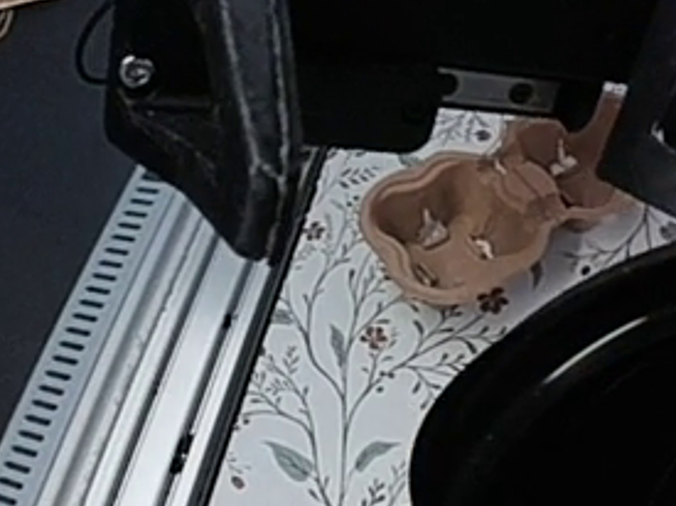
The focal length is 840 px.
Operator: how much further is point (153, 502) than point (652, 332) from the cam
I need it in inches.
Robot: 14.6
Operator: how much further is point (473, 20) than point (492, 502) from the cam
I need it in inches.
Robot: 3.0
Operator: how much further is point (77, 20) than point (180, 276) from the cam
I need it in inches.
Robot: 7.4
